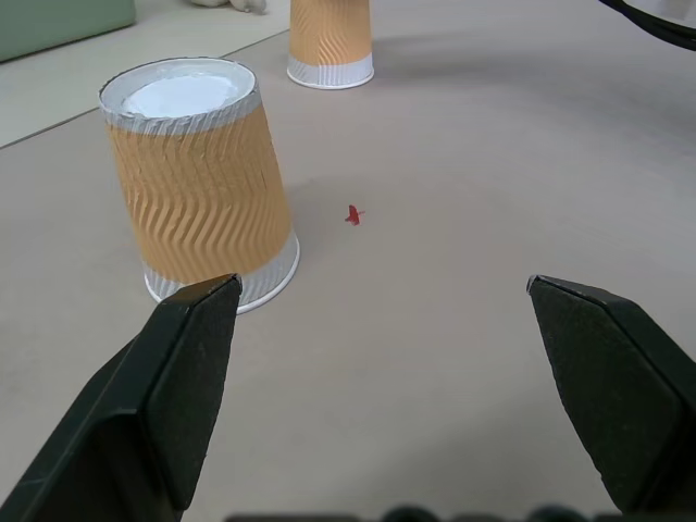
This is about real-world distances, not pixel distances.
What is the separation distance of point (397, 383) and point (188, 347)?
104 mm

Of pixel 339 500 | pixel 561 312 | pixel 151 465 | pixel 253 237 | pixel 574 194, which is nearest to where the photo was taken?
pixel 151 465

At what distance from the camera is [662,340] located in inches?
2.69

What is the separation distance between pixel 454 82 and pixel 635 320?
1.004 ft

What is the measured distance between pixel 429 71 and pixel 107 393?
354 millimetres

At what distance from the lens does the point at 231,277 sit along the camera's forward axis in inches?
3.82

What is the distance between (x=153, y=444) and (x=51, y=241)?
0.20 metres

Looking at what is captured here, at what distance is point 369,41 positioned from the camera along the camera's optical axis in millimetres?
318

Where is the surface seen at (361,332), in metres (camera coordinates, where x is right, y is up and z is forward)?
(0.005, -0.028, 0.176)

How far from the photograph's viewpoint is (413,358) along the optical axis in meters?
0.17

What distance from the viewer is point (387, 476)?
13.5 centimetres

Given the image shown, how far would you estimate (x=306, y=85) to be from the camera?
33.0 cm

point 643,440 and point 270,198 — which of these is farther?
point 270,198

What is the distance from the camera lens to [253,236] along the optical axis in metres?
0.17

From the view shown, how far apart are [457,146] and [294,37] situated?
0.519 ft

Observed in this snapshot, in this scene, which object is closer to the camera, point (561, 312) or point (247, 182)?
point (561, 312)

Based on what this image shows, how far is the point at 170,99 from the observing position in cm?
15.1

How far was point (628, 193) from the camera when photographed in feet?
0.79

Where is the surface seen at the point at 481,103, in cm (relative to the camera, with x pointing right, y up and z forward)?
(9.7, 11.7, 31.2)

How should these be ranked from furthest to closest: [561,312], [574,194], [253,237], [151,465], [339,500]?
1. [574,194]
2. [253,237]
3. [339,500]
4. [561,312]
5. [151,465]

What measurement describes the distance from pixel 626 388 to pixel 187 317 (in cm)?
7.3

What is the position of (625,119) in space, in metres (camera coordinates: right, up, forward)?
(0.194, 0.101, 0.297)

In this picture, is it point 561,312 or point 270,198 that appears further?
point 270,198
